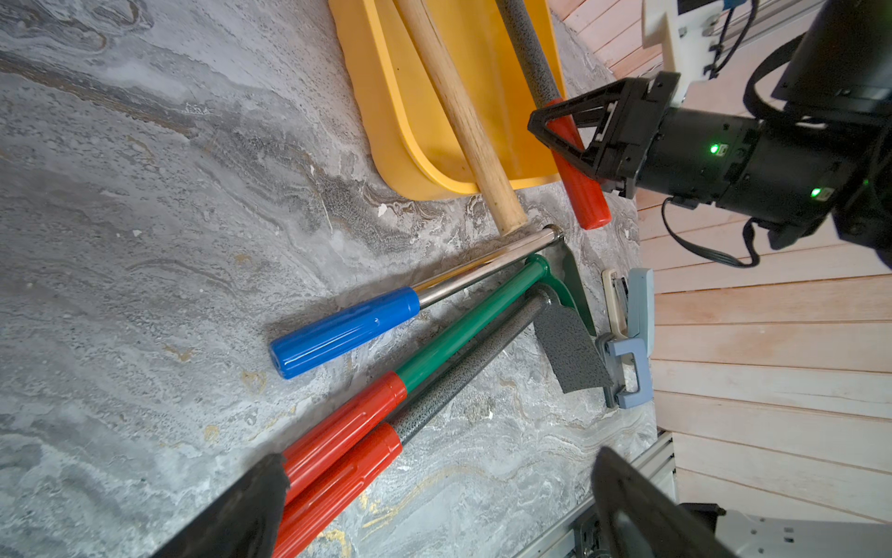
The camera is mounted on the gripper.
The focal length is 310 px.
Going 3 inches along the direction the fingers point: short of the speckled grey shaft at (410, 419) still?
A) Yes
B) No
A) Yes

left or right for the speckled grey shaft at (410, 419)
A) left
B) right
A) left

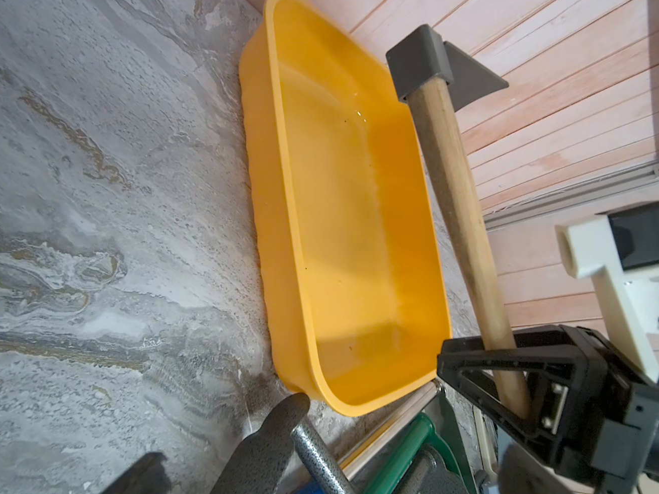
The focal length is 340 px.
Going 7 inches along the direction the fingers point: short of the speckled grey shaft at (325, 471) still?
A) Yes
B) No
B) No

